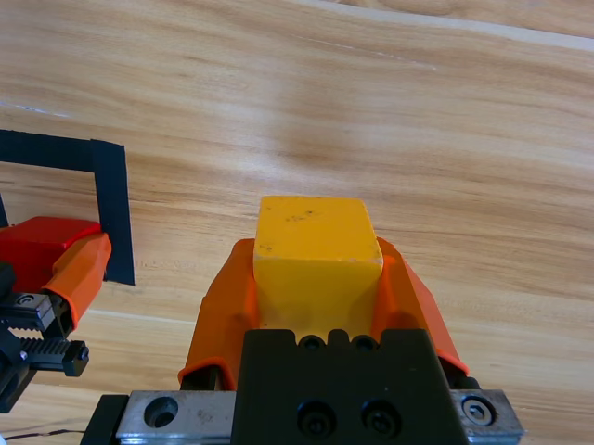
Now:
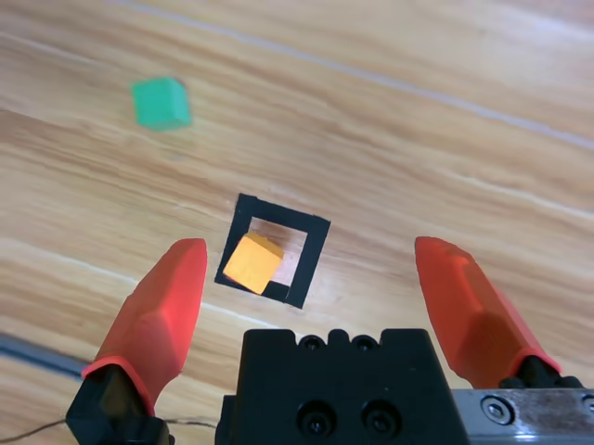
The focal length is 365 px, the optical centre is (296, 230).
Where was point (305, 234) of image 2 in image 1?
[91, 174]
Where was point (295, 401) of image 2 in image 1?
on the gripper
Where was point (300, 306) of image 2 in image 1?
[131, 282]
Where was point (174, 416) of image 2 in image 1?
[37, 421]
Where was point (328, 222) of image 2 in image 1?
[120, 148]
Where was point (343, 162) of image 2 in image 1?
[102, 23]
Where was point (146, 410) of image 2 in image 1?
on the gripper
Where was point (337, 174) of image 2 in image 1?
[100, 52]
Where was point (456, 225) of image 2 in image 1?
[348, 113]
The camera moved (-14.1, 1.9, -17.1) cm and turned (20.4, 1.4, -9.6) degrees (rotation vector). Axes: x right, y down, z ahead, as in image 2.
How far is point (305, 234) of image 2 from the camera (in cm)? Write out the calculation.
Match in image 1: (91, 174)
Lens distortion: small
Without the rotation = (91, 174) rotated by (-20.4, -1.4, 9.6) degrees = (82, 270)
Disparity in x = 82 - 305 = -223 px
Pixels from centre = 82 - 296 = -214 px
Depth = (focal length · move right - pixels from centre · move ahead) / disparity = (365 · (-14.1) - (-214) · (-17.1)) / (-223) = (-5146.5 - 3659.4) / (-223) = -8805.9 / (-223) = 39.5 cm
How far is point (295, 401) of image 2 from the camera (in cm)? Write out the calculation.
Match in image 1: it moves with the camera, so can't triangulate
Estimated depth ≈ 6.8 cm
